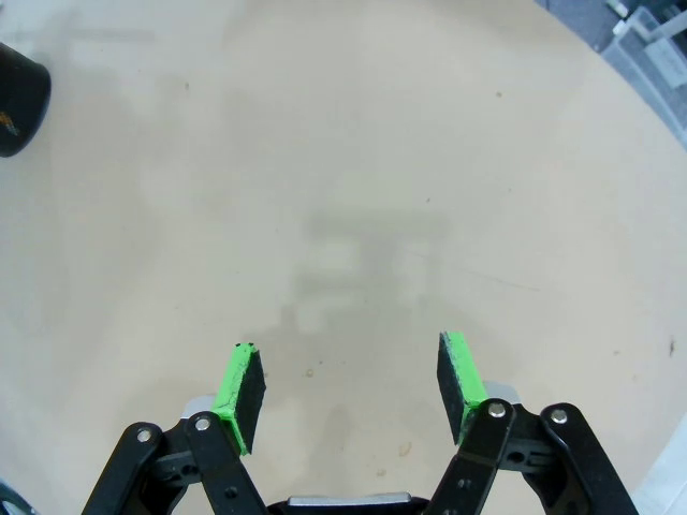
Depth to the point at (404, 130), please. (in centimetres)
21.3 centimetres.
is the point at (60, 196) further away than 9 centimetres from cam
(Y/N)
Y.
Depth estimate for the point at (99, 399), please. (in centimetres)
21.7 centimetres.
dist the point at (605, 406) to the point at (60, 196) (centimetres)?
40.5 centimetres.
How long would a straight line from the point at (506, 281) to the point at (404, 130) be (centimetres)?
10.7 centimetres.
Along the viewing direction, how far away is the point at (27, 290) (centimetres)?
21.5 centimetres.
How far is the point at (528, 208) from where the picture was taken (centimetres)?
21.4 centimetres.
